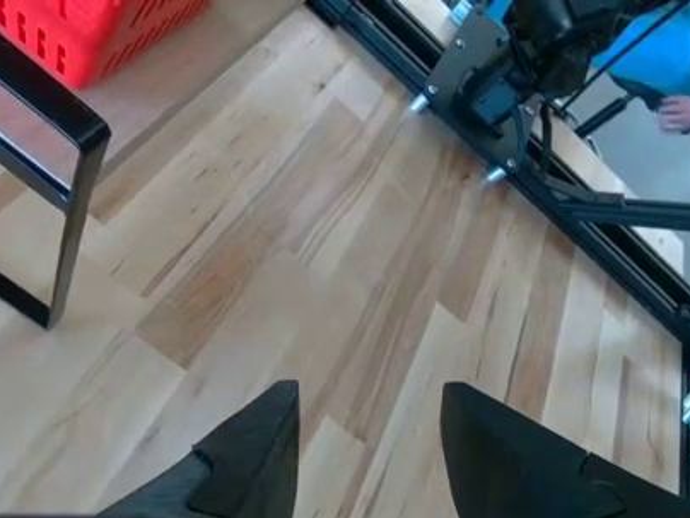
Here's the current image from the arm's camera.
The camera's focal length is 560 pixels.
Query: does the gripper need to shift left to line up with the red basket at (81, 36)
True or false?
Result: true
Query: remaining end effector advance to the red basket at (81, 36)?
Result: 81 mm
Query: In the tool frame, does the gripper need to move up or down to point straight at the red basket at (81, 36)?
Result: up
